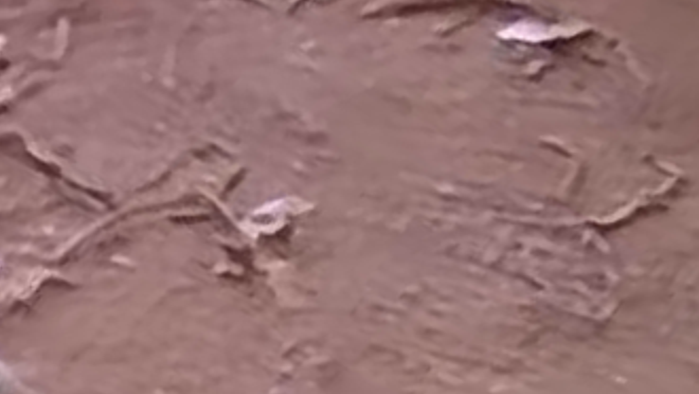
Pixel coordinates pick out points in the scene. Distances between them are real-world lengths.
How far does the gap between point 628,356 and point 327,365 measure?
0.124 metres

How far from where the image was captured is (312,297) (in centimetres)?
66.5

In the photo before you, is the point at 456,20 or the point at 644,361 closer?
the point at 644,361

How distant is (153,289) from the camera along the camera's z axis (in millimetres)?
678

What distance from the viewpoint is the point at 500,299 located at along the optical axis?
670 mm

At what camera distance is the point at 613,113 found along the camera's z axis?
80.7cm

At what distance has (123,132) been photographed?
0.796 metres

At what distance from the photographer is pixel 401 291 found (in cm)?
67.3

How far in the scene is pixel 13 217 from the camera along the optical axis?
728 mm

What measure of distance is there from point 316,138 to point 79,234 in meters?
0.133

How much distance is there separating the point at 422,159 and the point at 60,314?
19.8cm

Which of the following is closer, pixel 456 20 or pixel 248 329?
pixel 248 329

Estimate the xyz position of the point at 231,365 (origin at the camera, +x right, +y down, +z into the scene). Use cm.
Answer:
(-4.7, 6.8, 63.3)

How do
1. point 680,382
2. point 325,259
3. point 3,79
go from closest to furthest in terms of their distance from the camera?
1. point 680,382
2. point 325,259
3. point 3,79

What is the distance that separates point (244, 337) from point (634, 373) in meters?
0.162

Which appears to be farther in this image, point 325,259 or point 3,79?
point 3,79

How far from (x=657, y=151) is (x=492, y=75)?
11.8 cm

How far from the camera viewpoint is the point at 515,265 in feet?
2.257

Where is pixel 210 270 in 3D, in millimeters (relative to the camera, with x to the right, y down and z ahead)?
(-61, 32, 689)

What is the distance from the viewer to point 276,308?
2.169 ft

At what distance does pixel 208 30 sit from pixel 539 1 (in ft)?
0.646

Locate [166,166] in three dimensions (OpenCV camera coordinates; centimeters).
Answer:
(-8.9, -1.5, 76.8)

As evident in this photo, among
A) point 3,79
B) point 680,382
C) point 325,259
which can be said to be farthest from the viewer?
point 3,79
